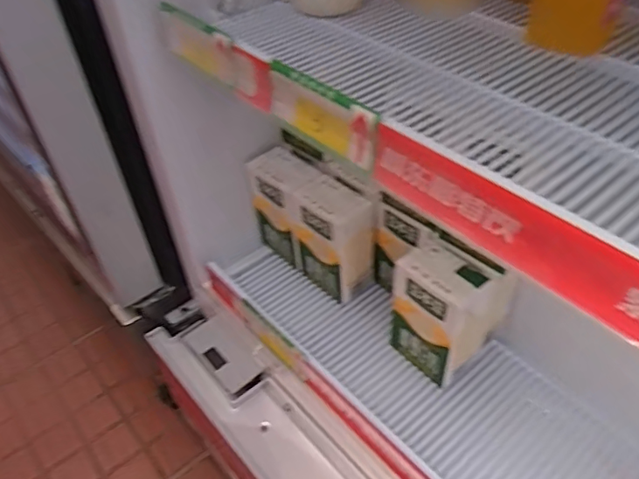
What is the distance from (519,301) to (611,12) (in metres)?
0.235

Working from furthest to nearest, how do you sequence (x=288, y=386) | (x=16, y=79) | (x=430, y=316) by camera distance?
(x=16, y=79), (x=288, y=386), (x=430, y=316)

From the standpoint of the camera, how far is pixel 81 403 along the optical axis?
31.22 inches

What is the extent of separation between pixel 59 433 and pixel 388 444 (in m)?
0.550

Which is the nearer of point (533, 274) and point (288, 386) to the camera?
point (533, 274)

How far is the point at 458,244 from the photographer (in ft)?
1.418

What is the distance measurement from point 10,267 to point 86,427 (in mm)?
432

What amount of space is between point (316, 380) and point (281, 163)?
8.08 inches

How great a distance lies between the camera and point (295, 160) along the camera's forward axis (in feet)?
1.734

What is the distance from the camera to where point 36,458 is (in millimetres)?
747

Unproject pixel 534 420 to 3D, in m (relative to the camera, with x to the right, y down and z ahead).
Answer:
(0.196, 0.165, 0.496)

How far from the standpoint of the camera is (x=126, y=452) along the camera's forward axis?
29.09 inches

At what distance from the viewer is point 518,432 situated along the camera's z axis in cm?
50.9

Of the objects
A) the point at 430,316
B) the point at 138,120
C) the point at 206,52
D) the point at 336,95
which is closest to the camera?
the point at 336,95

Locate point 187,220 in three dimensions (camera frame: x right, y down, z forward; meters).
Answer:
(-0.142, -0.020, 0.601)

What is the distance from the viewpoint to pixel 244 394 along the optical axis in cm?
56.8

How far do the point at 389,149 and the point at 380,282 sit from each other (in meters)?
0.283

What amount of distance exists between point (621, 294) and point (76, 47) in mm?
504

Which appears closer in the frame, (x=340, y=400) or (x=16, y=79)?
(x=340, y=400)

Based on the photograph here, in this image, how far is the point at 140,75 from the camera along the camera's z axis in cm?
42.2

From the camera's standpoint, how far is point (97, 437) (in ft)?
2.472

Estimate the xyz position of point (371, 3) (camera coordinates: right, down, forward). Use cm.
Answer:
(4.3, -19.5, 45.2)

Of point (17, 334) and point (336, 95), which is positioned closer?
point (336, 95)
